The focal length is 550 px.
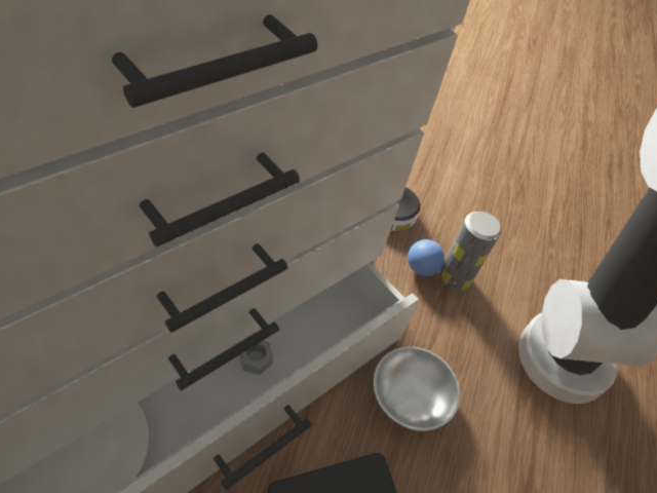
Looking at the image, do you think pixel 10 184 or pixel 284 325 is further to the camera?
pixel 284 325

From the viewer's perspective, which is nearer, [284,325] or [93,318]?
[93,318]

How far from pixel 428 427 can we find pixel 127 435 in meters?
0.353

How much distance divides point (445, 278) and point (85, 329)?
0.554 meters

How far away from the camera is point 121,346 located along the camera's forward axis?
1.540 feet

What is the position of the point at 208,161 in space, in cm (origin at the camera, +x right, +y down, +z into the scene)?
(-8.2, -5.9, 38.1)

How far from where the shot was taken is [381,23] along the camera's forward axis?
39.8cm

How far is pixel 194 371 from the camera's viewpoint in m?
0.527

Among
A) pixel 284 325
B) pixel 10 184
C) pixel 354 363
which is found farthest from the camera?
pixel 284 325

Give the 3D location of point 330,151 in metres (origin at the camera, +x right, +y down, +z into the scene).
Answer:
(0.002, -0.082, 0.470)

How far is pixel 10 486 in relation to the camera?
581 mm

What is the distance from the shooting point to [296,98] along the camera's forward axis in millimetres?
394

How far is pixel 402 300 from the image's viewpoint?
690mm

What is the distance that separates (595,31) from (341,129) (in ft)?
4.410

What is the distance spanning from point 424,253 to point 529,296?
19.4cm

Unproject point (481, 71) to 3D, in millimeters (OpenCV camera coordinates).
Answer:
(359, -408, 1260)

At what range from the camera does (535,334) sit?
0.773 metres

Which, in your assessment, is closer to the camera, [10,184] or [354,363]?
[10,184]

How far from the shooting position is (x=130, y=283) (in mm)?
419

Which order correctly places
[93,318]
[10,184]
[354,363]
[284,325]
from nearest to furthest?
[10,184] → [93,318] → [354,363] → [284,325]

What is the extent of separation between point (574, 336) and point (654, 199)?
192mm

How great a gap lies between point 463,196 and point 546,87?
47.2 centimetres

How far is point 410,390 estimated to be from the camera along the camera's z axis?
0.726 m
